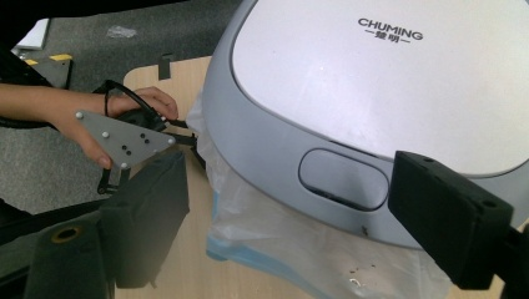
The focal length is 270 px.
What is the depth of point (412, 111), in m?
0.138
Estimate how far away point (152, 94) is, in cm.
34.2
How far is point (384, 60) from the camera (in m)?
0.153
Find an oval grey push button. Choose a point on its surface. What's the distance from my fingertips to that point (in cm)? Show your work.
Where the fingertips would meet: at (285, 164), depth ~ 11.2 cm
Oval grey push button: at (338, 177), depth ~ 12.4 cm
Ahead = object depth - fingertip depth = 12.4 - 11.2 = 1.2 cm
Right of the fingertips ~ 2.5 cm
Down from the fingertips ~ 0.7 cm
Total distance = sqrt(ahead**2 + right**2 + down**2) = sqrt(1.2**2 + 2.5**2 + 0.7**2) = 2.9 cm
